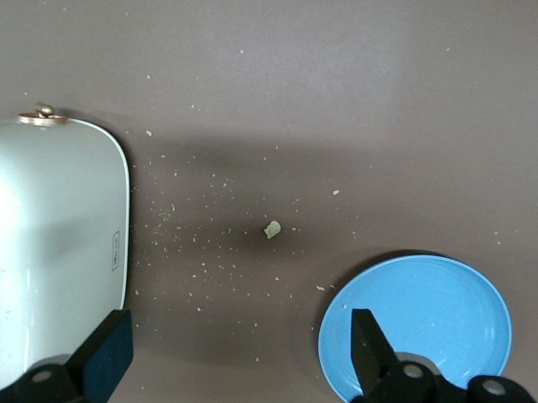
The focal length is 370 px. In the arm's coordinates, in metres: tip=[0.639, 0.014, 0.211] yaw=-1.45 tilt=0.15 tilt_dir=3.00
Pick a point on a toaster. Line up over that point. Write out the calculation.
Toaster: at (42, 177)
Going straight down, the gripper lands at: (264, 188)
Error right in the image ≈ -0.141 m
Error up in the image ≈ 0.044 m
Image right, in the arm's axes = (cos(yaw), sin(yaw)) = (cos(-1.45), sin(-1.45)) = (0.121, -0.993)
Image up, in the arm's axes = (-sin(yaw), cos(yaw)) = (0.993, 0.121)
Move = error right × image right + error up × image up = -0.141 × (0.121, -0.993) + 0.044 × (0.993, 0.121) = (0.027, 0.145) m
Target = tip + move = (0.639, 0.014) + (0.027, 0.145) = (0.666, 0.159) m
Distance to move = √(0.027² + 0.145²) = 0.147 m
Lined up to begin with (within 0.02 m)? 0.147 ≥ 0.02, so no
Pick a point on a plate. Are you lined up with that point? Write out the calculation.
Plate: at (437, 309)
Going straight down, the gripper lands at: (264, 188)
Error right in the image ≈ 0.184 m
Error up in the image ≈ -0.134 m
Image right, in the arm's axes = (cos(yaw), sin(yaw)) = (cos(-1.45), sin(-1.45)) = (0.121, -0.993)
Image up, in the arm's axes = (-sin(yaw), cos(yaw)) = (0.993, 0.121)
Move = error right × image right + error up × image up = 0.184 × (0.121, -0.993) + (-0.134) × (0.993, 0.121) = (-0.111, -0.199) m
Target = tip + move = (0.639, 0.014) + (-0.111, -0.199) = (0.528, -0.185) m
Distance to move = √((-0.111)² + (-0.199)²) = 0.228 m
Lined up (within 0.02 m)? 0.228 ≥ 0.02, so no
